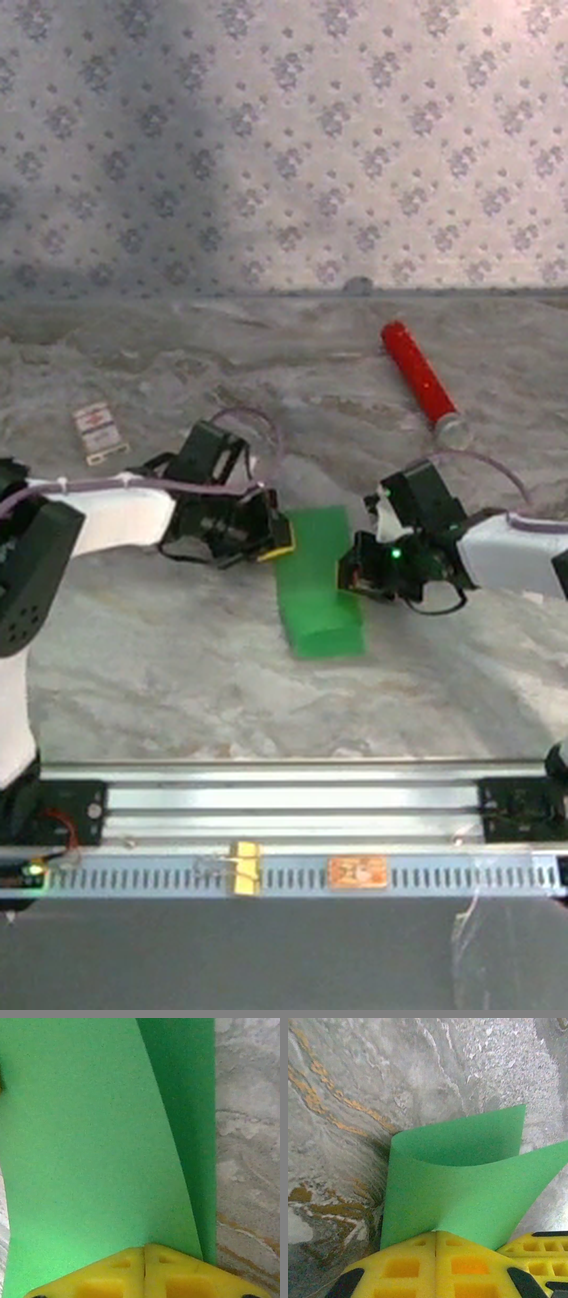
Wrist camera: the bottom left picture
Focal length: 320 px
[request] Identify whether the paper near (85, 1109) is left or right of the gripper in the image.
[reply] left
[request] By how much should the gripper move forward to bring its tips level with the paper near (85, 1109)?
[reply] about 1.6cm
